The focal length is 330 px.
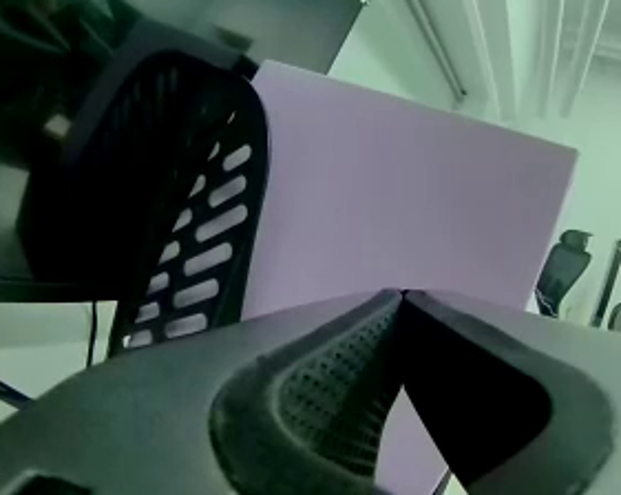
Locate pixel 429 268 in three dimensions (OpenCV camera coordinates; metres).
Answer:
(0.058, 0.012, 0.163)

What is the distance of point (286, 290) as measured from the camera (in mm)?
200

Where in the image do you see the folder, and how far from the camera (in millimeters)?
(407, 204), 169 millimeters

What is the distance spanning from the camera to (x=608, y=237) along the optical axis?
207.7 cm

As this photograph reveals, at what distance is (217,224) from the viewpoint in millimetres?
209

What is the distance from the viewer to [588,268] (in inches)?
85.97

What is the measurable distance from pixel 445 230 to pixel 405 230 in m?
0.021

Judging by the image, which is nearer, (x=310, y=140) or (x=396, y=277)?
(x=396, y=277)

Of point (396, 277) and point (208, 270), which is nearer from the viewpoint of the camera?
point (396, 277)

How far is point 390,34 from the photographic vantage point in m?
1.023

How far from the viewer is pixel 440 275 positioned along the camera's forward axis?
0.160 metres

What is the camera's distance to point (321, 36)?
0.282 m

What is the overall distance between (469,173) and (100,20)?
0.739 ft

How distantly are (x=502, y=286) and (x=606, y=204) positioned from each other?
9.791 ft

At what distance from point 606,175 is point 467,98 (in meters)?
1.511

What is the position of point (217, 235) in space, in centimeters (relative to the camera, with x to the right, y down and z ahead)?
(-5.5, -0.6, 20.8)

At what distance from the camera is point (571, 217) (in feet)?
7.353

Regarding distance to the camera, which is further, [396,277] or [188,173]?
[188,173]
